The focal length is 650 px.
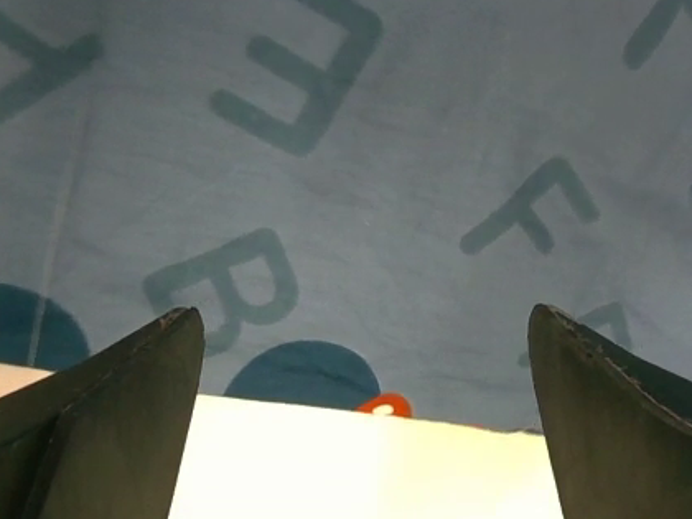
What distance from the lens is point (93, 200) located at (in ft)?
0.77

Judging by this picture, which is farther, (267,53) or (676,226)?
(676,226)

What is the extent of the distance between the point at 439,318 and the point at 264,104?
0.12 m

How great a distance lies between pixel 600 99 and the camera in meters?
0.25

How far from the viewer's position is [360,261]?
0.27 m

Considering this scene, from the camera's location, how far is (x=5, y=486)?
0.237 ft

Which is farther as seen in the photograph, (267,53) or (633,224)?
(633,224)

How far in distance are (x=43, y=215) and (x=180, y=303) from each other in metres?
0.06

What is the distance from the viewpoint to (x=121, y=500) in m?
0.10

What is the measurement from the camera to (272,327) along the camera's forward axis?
0.27 meters

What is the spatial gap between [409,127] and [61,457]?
0.18 meters

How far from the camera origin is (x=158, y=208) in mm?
239

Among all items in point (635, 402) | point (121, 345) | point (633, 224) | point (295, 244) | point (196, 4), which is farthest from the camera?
point (633, 224)

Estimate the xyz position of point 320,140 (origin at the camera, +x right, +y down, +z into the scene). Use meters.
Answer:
(-0.009, -0.044, 0.238)

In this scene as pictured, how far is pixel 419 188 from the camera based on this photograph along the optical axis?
25.4 centimetres

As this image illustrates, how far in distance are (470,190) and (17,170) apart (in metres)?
0.17

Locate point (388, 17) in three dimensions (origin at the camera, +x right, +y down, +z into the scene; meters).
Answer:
(0.015, -0.084, 0.221)

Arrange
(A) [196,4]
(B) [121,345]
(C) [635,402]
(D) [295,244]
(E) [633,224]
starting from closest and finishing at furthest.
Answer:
(C) [635,402] < (B) [121,345] < (A) [196,4] < (D) [295,244] < (E) [633,224]

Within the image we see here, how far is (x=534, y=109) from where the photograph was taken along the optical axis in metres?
0.25

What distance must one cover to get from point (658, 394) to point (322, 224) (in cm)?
17.5

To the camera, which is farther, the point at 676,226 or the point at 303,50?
the point at 676,226

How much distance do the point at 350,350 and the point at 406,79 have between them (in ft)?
0.39

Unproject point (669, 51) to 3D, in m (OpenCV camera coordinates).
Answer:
(0.126, -0.081, 0.244)
